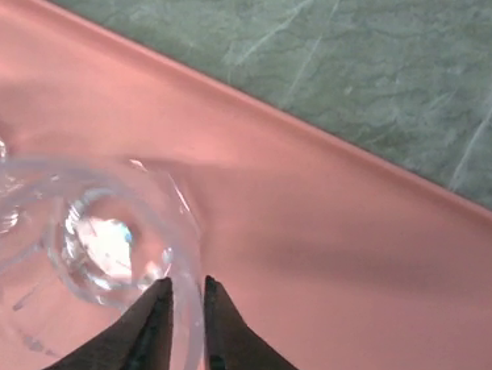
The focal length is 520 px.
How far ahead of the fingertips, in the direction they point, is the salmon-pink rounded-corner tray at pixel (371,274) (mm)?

Approximately 41 mm.

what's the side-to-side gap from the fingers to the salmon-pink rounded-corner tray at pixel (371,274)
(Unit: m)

Probably 0.074 m to the right.

